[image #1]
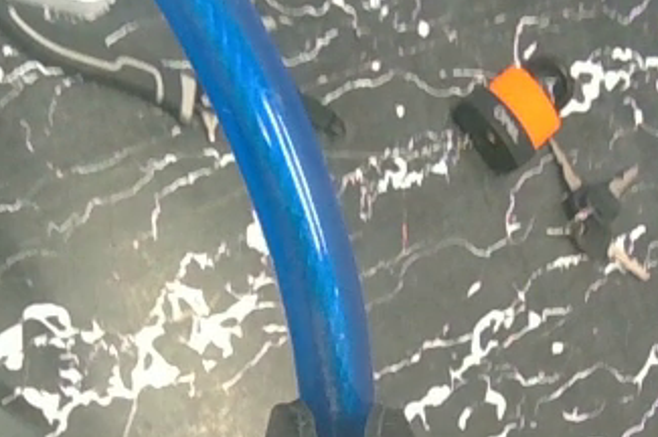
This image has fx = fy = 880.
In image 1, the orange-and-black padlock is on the right.
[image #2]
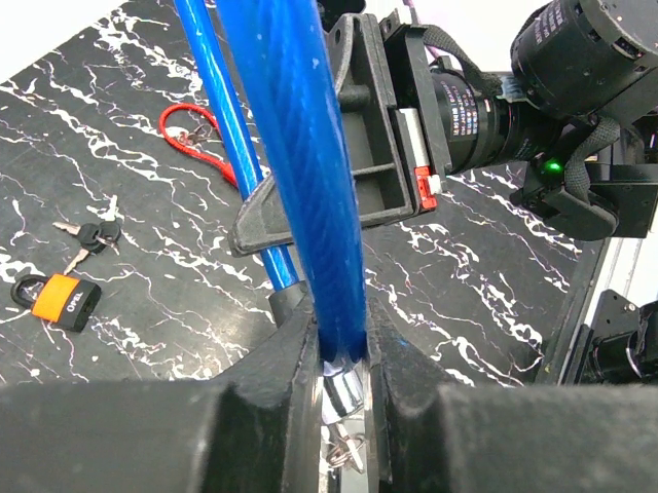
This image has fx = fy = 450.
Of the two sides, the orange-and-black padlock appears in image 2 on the left.
